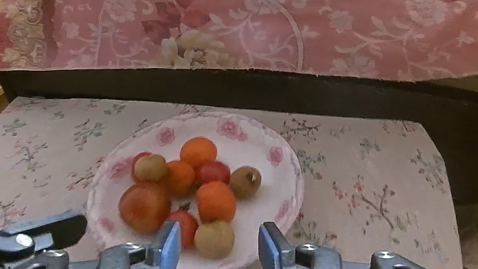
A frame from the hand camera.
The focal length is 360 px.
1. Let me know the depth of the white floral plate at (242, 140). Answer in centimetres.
30.6 cm.
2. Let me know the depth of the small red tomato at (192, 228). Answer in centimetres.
23.5 cm.
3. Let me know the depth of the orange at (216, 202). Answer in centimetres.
23.9 cm.
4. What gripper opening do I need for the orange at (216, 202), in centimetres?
2.7 cm.
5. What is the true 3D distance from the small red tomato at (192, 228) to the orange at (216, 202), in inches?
0.9 in.
